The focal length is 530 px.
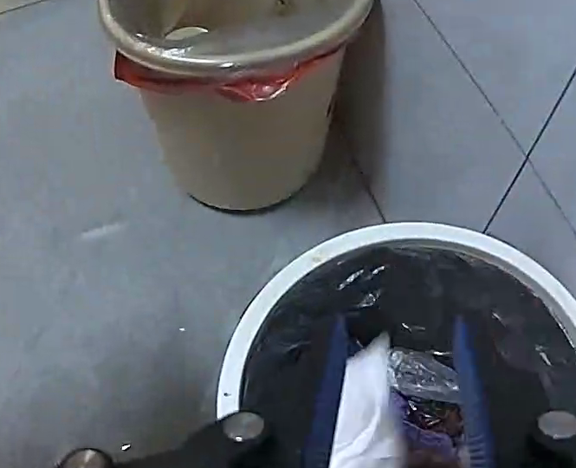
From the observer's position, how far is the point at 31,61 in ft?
2.673

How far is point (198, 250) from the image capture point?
2.128 feet

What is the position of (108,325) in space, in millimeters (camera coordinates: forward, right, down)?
(598, -214, 108)

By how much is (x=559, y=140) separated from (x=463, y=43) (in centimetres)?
12.2

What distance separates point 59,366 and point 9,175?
298 millimetres

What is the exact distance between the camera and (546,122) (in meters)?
0.310

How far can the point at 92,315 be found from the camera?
0.603 m

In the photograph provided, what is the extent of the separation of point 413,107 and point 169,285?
0.346 meters

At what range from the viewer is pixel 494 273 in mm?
348

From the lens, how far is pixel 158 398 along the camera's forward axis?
21.93 inches

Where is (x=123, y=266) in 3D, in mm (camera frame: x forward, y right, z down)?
(636, -204, 42)

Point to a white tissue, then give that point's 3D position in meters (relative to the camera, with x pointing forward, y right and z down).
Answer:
(365, 418), at (0.387, 0.055, 0.141)

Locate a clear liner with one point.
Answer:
(234,70)

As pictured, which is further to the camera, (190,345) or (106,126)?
(106,126)

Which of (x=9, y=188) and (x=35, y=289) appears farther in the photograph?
(x=9, y=188)

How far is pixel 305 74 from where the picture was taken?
1.414 feet

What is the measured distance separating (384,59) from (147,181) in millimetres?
353

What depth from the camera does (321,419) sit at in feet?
0.307

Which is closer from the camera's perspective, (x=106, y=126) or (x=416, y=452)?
(x=416, y=452)
